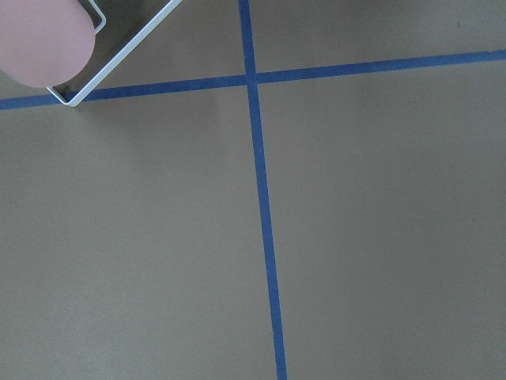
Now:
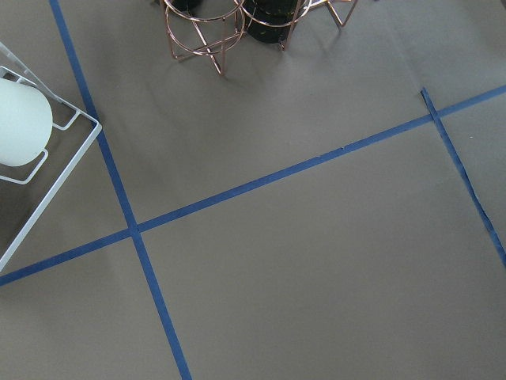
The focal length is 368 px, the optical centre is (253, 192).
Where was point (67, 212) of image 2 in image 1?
[182, 36]
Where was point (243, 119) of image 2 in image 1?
out of view
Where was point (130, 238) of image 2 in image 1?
[245, 87]
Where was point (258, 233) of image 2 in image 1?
[390, 123]
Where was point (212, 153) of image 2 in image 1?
[364, 11]
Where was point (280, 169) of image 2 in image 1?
[439, 54]
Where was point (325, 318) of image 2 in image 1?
[432, 238]
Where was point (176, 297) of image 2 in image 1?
[279, 167]
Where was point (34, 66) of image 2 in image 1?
out of view
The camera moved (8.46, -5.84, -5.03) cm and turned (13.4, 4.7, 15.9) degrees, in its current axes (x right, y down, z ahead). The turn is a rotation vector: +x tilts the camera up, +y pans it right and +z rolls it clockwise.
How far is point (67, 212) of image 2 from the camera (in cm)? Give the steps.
Same point in image 1: (182, 36)
Lens distortion: small
With the camera's turn undone = (182, 36) rotated by (-13.4, -4.7, -15.9) degrees = (128, 154)
Shift in x = 128 − 67 = 61 px
Pixels from centre = 128 − 253 = -125 px
Depth = (focal length × move right − pixels from centre × move ahead) ÷ shift = (368 × 8.46 − (-125) × (-5.03)) ÷ 61 = (3113.28 − 628.75) ÷ 61 = 2484.53 ÷ 61 = 40.7 cm
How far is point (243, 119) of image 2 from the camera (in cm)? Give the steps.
Same point in image 1: out of view, so can't triangulate
Depth by eye ≈ 44.6 cm
